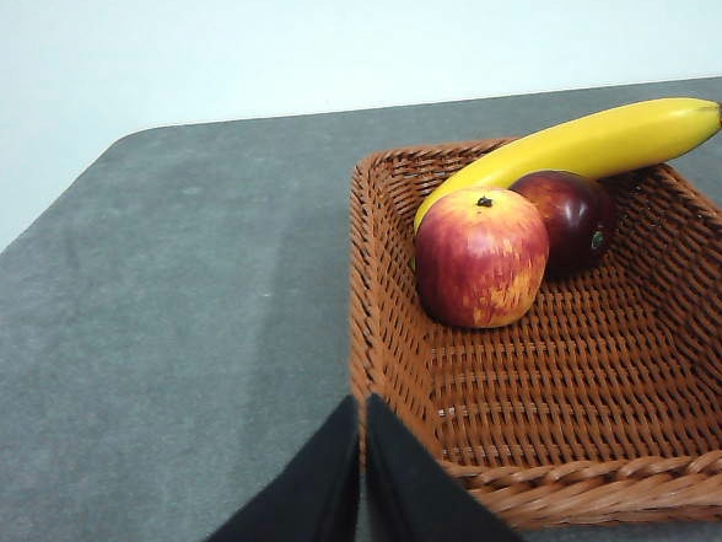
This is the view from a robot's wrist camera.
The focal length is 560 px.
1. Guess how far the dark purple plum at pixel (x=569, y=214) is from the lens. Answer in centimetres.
31.5 centimetres
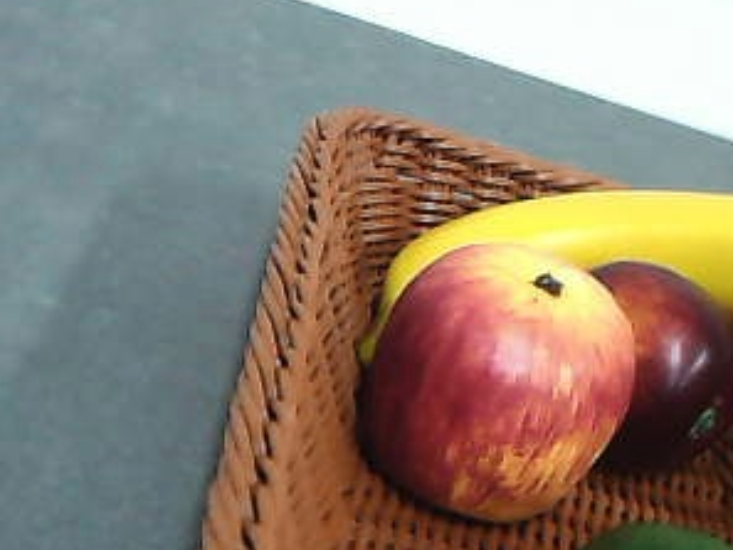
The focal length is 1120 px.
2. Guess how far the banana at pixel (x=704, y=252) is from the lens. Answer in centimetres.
36.6 centimetres
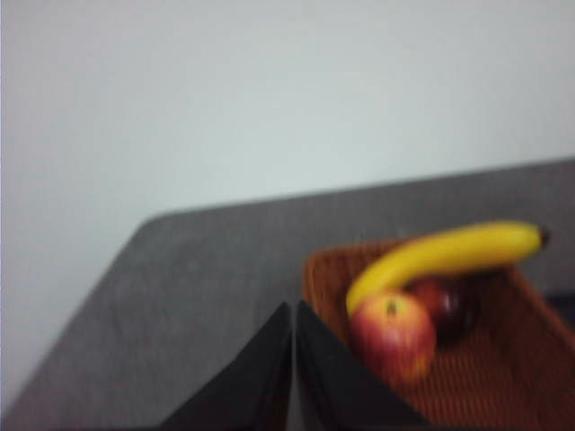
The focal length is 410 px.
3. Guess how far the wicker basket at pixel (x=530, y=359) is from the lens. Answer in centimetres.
32.6 centimetres
